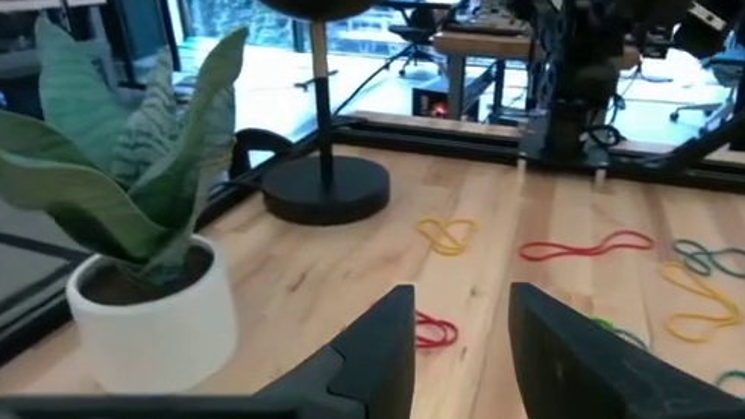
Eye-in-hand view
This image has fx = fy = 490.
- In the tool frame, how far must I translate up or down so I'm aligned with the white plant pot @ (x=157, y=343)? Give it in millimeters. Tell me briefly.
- Move 123 mm down.
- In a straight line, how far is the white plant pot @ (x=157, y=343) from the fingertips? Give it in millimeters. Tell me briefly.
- I estimate 274 mm.
